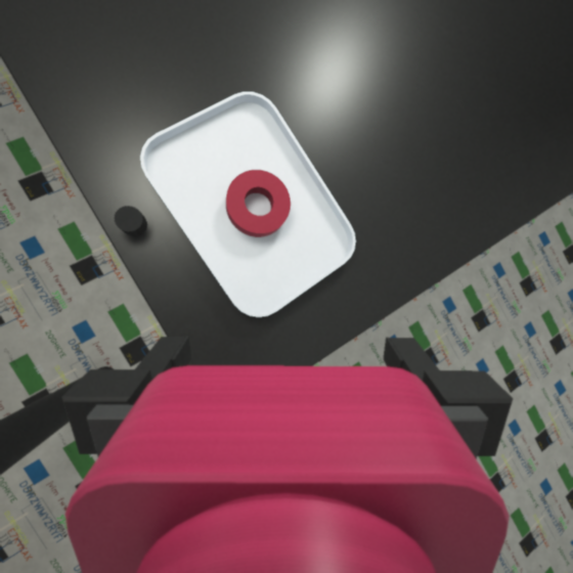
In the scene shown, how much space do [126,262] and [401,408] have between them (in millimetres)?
321

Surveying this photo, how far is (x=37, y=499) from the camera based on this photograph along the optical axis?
1.046m

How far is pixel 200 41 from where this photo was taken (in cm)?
34.8

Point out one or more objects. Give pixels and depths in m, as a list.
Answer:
- tray [201,184]: 0.335 m
- cap [130,220]: 0.300 m

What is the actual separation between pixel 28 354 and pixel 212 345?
3.704 feet

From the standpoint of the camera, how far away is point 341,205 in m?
0.375

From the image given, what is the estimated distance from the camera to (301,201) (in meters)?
0.360

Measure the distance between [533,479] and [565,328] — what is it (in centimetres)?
79.1

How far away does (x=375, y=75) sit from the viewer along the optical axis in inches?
15.63

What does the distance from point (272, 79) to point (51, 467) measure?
1.393m

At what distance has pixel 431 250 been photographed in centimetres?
39.9

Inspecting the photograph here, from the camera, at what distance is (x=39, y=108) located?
307 mm

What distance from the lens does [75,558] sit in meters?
1.060

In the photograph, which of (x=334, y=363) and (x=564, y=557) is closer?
(x=334, y=363)

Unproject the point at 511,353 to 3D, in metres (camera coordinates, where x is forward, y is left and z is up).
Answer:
(1.526, -1.141, -0.340)

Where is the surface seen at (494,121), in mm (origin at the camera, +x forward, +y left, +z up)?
(436, -303, 240)

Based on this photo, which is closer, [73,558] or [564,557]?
[73,558]
